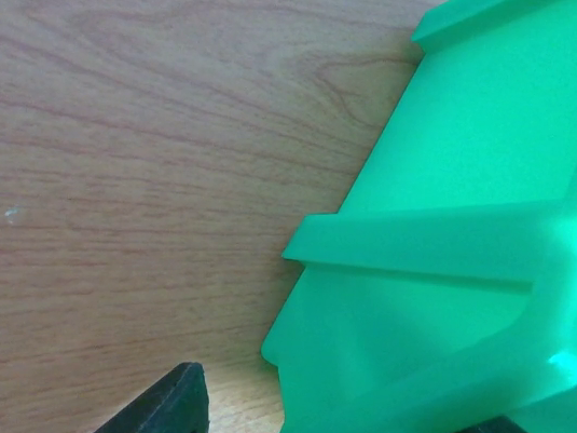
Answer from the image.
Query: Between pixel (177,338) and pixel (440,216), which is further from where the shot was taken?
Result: pixel (177,338)
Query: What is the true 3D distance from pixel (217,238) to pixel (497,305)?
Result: 0.066 m
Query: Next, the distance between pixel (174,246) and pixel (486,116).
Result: 0.077 m
